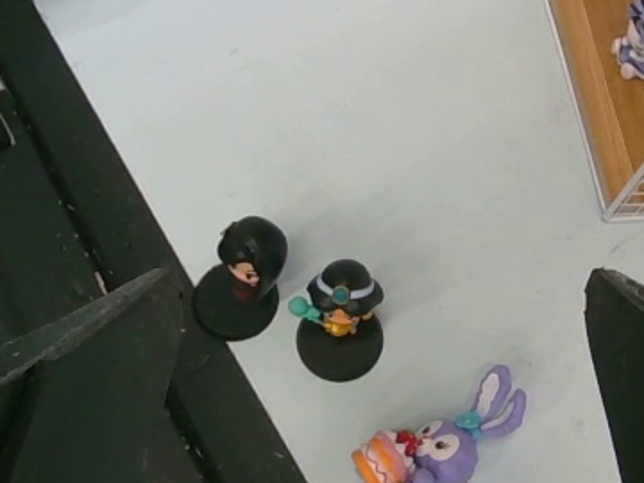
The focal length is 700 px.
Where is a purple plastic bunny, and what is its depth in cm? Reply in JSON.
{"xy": [444, 446], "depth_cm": 33.1}
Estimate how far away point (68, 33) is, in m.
0.460
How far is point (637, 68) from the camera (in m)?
0.456
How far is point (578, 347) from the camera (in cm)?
39.0
